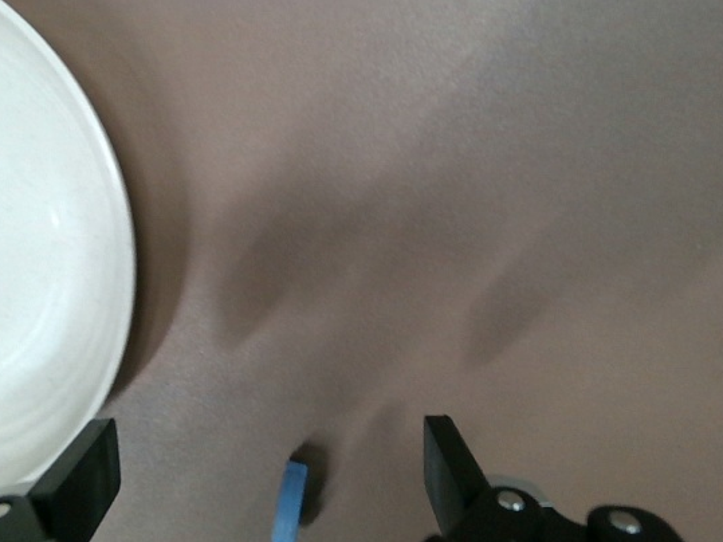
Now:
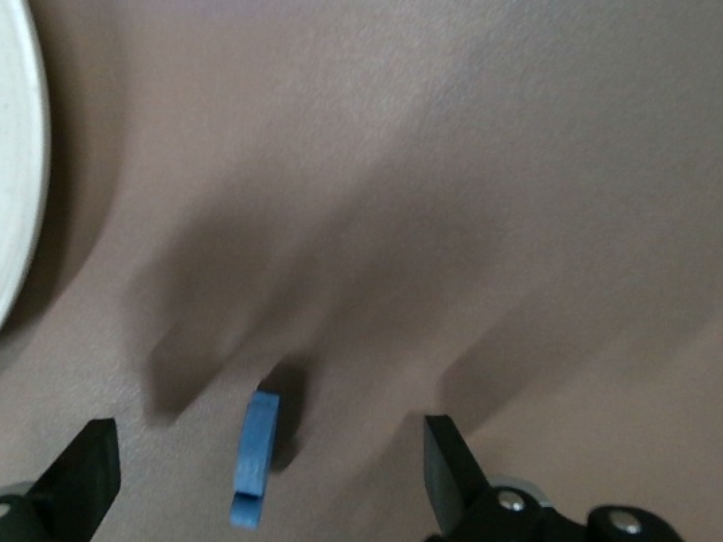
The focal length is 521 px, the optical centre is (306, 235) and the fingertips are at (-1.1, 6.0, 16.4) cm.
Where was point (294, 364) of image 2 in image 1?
[319, 440]
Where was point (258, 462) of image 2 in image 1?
[291, 523]
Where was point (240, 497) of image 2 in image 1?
out of view
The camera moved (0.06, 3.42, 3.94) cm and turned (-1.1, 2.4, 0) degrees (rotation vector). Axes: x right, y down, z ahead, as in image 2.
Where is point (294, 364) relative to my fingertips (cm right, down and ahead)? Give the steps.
Match in image 1: (319, 440)
Lens distortion: small
Corrected for the turn = (319, 440) rotated by (1.1, -2.4, 0) degrees = (297, 429)
Disparity in y = 429 − 364 = 65 px
Pixels from centre = 429 − 235 = 194 px
Depth = (focal length × move down − pixels from centre × move ahead) ÷ disparity = (521 × 3.42 − 194 × 3.94) ÷ 65 = (1781.82 − 764.36) ÷ 65 = 1017.46 ÷ 65 = 15.7 cm
Right of the camera = (x − centre x) × depth ÷ focal length = (294 − 306) × 15.7 ÷ 521 = -0.4 cm
Down from the camera = (y − centre y) × depth ÷ focal length = (364 − 235) × 15.7 ÷ 521 = 3.9 cm
From the fingertips = (right, down, depth) − fingertips = (-0.4, 3.9, 15.7) − (-1.1, 6.0, 16.4) = (0.7, -2.1, -0.7) cm
Between the fingers? no
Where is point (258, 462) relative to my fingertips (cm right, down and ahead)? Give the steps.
Match in image 1: (291, 523)
Lens distortion: small
Corrected for the turn = (291, 523) rotated by (1.1, -2.4, 0) degrees = (269, 511)
Disparity in y = 511 − 462 = 49 px
Pixels from centre = 511 − 235 = 276 px
Depth = (focal length × move down − pixels from centre × move ahead) ÷ disparity = (521 × 3.42 − 276 × 3.94) ÷ 49 = (1781.82 − 1087.44) ÷ 49 = 694.38 ÷ 49 = 14.2 cm
Right of the camera = (x − centre x) × depth ÷ focal length = (258 − 306) × 14.2 ÷ 521 = -1.3 cm
Down from the camera = (y − centre y) × depth ÷ focal length = (462 − 235) × 14.2 ÷ 521 = 6.2 cm
From the fingertips = (right, down, depth) − fingertips = (-1.3, 6.2, 14.2) − (-1.1, 6.0, 16.4) = (-0.2, 0.2, -2.2) cm
Between the fingers? yes
